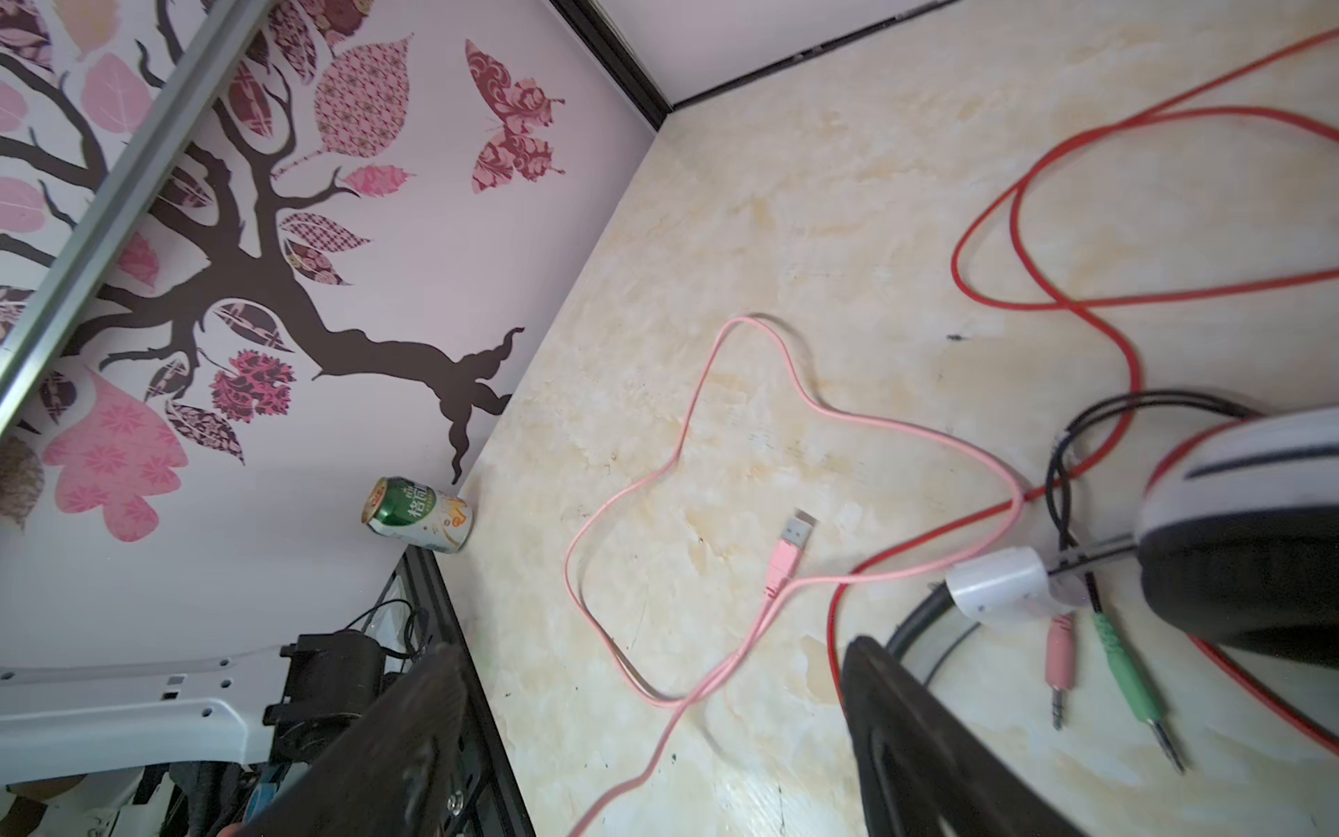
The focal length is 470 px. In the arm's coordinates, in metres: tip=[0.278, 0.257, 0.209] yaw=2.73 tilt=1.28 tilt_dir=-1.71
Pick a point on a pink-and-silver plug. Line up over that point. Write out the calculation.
Pink-and-silver plug: pixel (789, 552)
Spot straight below the gripper: (941, 749)
Error right in the picture ~ -0.051 m
Error up in the picture ~ 0.099 m
Picture right, in the arm's axes = (cos(yaw), sin(yaw)) = (cos(2.73), sin(2.73)) = (-0.916, 0.400)
Picture up, in the arm's axes = (-sin(yaw), cos(yaw)) = (-0.400, -0.916)
Move = error right * picture right + error up * picture up = -0.051 * (-0.916, 0.400) + 0.099 * (-0.400, -0.916) = (0.007, -0.111) m
New position = tip + move = (0.278, 0.257) + (0.007, -0.111) = (0.285, 0.146) m
Distance to move = sqrt(0.007**2 + (-0.111)**2) = 0.111 m
Lined up already (within 0.02 m)? 0.111 >= 0.02, so no
